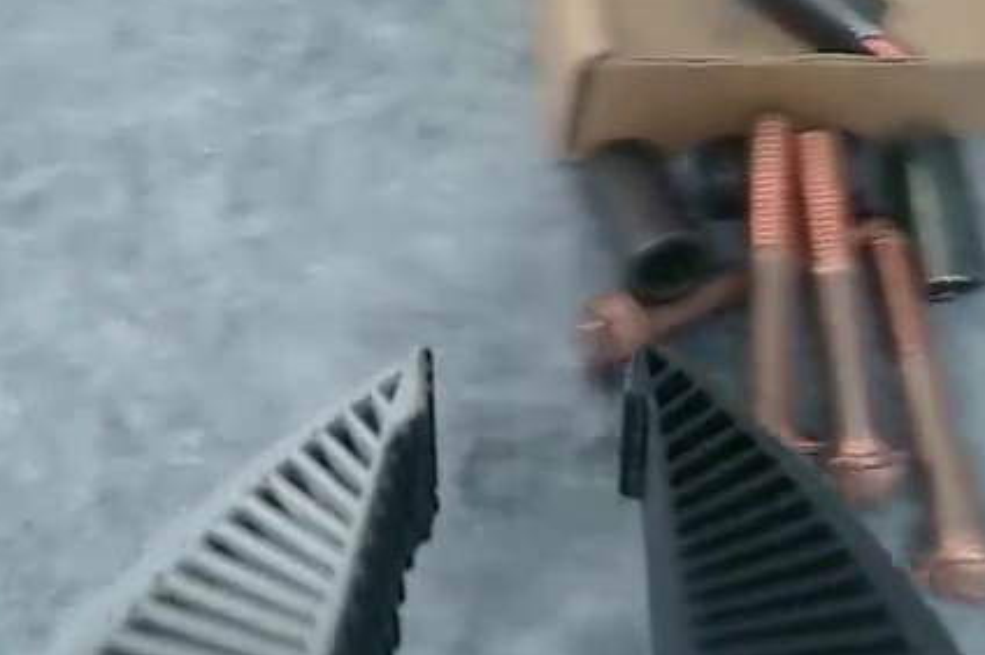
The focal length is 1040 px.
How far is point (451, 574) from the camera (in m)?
0.183
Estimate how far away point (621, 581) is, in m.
0.183
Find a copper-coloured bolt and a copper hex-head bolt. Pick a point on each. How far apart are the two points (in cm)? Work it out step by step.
Copper-coloured bolt: at (616, 326), depth ≈ 19.5 cm
Copper hex-head bolt: at (865, 465), depth ≈ 18.8 cm
Difference across the image ≈ 5.0 cm
Depth difference = 19.5 - 18.8 = 0.7 cm
Distance = √(difference across the image² + depth difference²) = √(5.0² + 0.7²) = 5.0 cm
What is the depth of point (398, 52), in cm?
21.8
